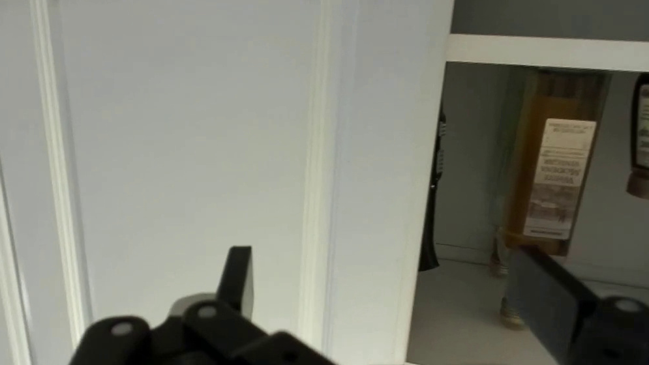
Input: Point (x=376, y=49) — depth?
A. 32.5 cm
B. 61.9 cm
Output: A
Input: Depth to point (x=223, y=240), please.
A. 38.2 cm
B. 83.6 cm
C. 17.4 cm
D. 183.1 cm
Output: A
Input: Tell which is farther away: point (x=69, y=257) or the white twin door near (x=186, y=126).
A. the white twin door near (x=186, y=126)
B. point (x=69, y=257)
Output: B
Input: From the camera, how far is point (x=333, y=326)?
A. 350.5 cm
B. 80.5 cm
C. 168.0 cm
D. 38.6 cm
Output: D
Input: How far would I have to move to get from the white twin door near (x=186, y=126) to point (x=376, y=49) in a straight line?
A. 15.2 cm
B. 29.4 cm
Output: A
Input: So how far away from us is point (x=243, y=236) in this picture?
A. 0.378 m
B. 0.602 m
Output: A
